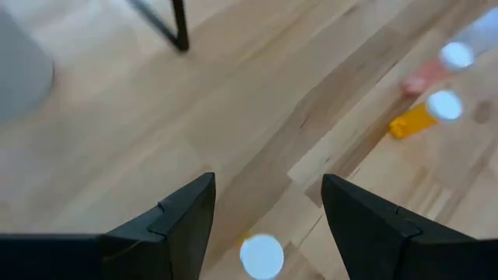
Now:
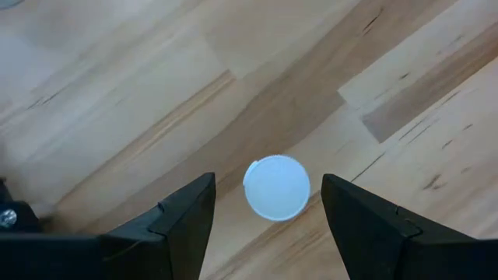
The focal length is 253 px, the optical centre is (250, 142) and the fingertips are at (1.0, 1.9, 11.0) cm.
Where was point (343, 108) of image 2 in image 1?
[291, 186]
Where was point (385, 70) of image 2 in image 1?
[315, 157]
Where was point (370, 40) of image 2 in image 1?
[305, 137]
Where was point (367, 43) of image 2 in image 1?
[302, 139]
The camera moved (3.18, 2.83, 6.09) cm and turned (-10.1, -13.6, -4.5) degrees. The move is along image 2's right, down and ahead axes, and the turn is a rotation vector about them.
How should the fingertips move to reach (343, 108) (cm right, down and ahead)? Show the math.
In image 1: (291, 186)
Lens distortion: small
Corrected for the turn = (291, 186) rotated by (10.1, 13.6, 4.5) degrees = (353, 148)
Disparity in y = 148 - 108 = 40 px
Pixels from centre = 148 - 142 = 6 px
Depth = (focal length · move down - pixels from centre · move ahead) / disparity = (253 · 2.83 - 6 · 6.09) / 40 = (715.99 - 36.54) / 40 = 679.45 / 40 = 17.0 cm
Right of the camera = (x - centre x) · depth / focal length = (343 - 250) · 17.0 / 253 = 6.2 cm
Down from the camera = (y - centre y) · depth / focal length = (108 - 142) · 17.0 / 253 = -2.3 cm
Offset = (right, down, depth) - fingertips = (6.2, -2.3, 17.0) - (1.0, 1.9, 11.0) = (5.2, -4.2, 6.0) cm
Would the fingertips close on that exact spot? no
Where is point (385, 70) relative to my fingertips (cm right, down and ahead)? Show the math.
In image 1: (315, 157)
Lens distortion: small
Corrected for the turn = (315, 157) rotated by (10.1, 13.6, 4.5) degrees = (385, 119)
Disparity in y = 119 - 70 = 49 px
Pixels from centre = 119 - 142 = -23 px
Depth = (focal length · move down - pixels from centre · move ahead) / disparity = (253 · 2.83 - (-23) · 6.09) / 49 = (715.99 - (-140.07)) / 49 = 856.06 / 49 = 17.5 cm
Right of the camera = (x - centre x) · depth / focal length = (385 - 250) · 17.5 / 253 = 9.3 cm
Down from the camera = (y - centre y) · depth / focal length = (70 - 142) · 17.5 / 253 = -5.0 cm
Offset = (right, down, depth) - fingertips = (9.3, -5.0, 17.5) - (1.0, 1.9, 11.0) = (8.3, -6.9, 6.5) cm
Would the fingertips close on that exact spot? no
